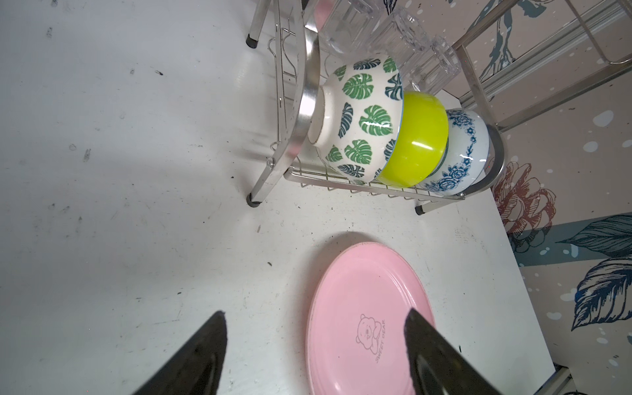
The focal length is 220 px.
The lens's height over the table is 24 cm.
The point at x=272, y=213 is 0 cm above the table.
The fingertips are 15 cm off the table.
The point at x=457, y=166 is 12 cm above the table.
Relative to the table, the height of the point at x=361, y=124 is 13 cm.
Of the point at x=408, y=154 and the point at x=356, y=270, the point at x=408, y=154 is higher.
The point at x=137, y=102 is 0 cm above the table.
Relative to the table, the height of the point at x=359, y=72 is 14 cm.
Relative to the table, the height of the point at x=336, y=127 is 11 cm.
